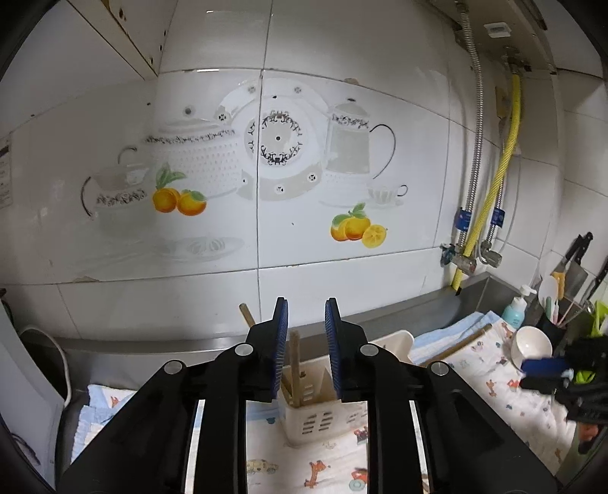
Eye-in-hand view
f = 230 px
what's the real distance point (x=146, y=186) to point (x=260, y=95)
Round it. Answer in a sentence.
Answer:
I get 17 centimetres.
Quick one: point (x=192, y=61) or point (x=298, y=292), which is farther out from the camera? Answer in a sentence.
Answer:
Point (x=298, y=292) lies farther out.
am i right that point (x=221, y=92) is further from camera than point (x=408, y=286)
True or false?
Answer:
false
Tell me if point (x=260, y=95) is beyond 11 centimetres from the camera. True or false?
Answer:
true
Quick sanity check: point (x=288, y=117) more than 10 centimetres out from the camera? True or false?
Answer:
true
